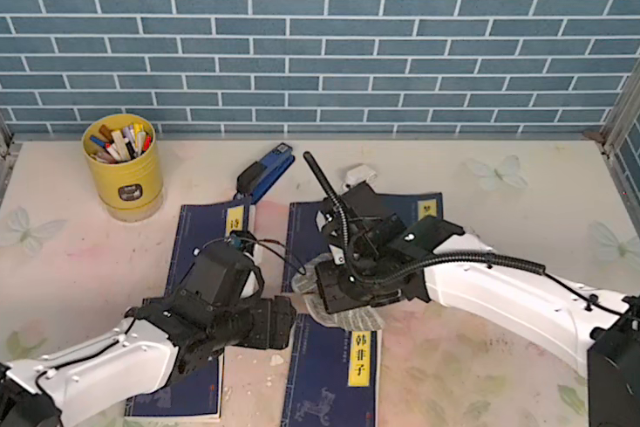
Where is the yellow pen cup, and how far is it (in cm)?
(125, 168), 100.4 cm
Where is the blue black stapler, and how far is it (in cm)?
(254, 182), 110.8 cm
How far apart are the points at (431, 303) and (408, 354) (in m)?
0.325
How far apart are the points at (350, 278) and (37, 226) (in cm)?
59.8
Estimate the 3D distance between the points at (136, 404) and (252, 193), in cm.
40.8
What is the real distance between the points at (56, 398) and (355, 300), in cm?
41.8
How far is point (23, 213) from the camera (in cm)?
112.0
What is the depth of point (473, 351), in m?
0.960
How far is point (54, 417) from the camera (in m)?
0.458
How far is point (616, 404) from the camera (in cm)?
48.2
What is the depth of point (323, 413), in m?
0.881
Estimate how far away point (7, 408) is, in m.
0.485
